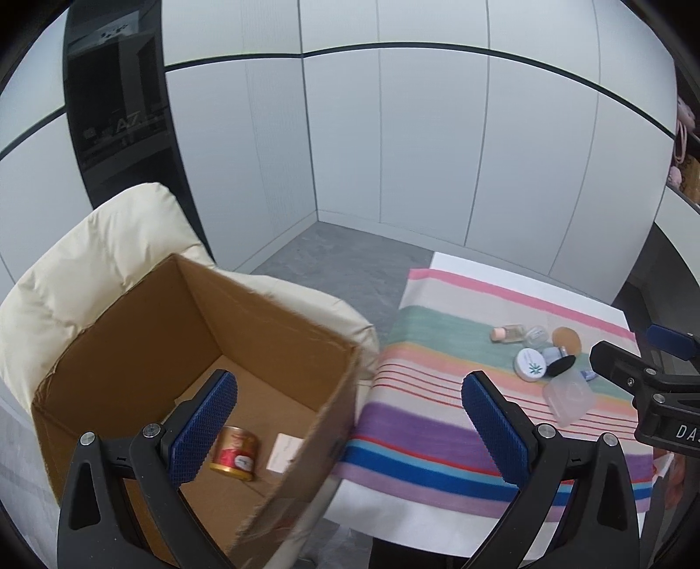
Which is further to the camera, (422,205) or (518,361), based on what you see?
(422,205)

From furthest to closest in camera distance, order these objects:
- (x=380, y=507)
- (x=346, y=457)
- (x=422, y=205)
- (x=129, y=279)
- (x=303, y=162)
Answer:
(x=303, y=162) > (x=422, y=205) > (x=129, y=279) > (x=346, y=457) > (x=380, y=507)

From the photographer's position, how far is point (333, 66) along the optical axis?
3.079 feet

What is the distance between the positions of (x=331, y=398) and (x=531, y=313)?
0.449 m

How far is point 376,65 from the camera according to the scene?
2.815ft

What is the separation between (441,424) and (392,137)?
1187mm

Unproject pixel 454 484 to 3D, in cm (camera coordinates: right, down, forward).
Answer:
(12.6, 22.4, 24.3)

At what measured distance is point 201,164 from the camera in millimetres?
832

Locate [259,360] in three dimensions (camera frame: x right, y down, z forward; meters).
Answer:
(-0.124, 0.091, 0.355)

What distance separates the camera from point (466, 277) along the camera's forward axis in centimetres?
51.0

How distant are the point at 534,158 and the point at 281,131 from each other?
1.153 metres

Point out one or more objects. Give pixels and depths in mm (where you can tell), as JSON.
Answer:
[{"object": "cream padded chair", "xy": [88, 262]}, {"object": "open cardboard box", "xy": [131, 350], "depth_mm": 261}, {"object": "white card", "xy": [285, 453], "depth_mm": 273}, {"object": "dark column", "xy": [117, 109]}]

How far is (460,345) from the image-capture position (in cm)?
39.3

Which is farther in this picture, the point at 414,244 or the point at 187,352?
the point at 414,244

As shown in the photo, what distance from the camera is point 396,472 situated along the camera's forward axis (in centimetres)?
26.4

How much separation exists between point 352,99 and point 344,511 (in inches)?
56.17

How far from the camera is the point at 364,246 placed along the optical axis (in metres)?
1.425

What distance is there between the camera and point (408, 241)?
55.72 inches
